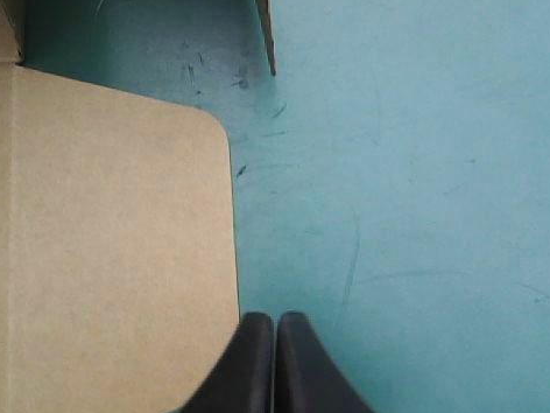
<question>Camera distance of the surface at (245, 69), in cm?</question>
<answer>Roughly 26.7 centimeters from the viewpoint.</answer>
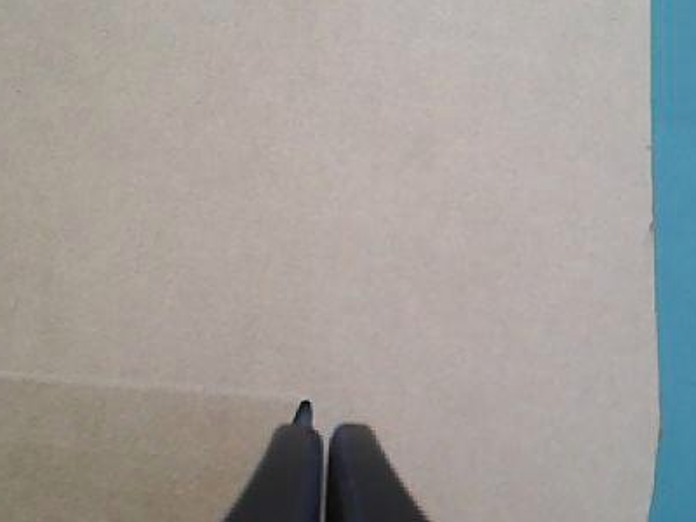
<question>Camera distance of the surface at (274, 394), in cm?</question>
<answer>Roughly 25.0 centimeters from the viewpoint.</answer>
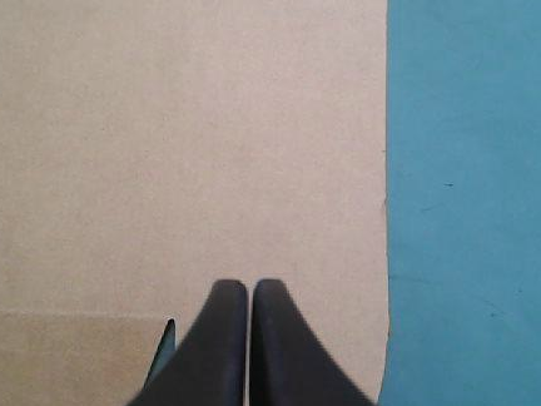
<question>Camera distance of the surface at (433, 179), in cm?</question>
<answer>Roughly 31.4 centimeters from the viewpoint.</answer>
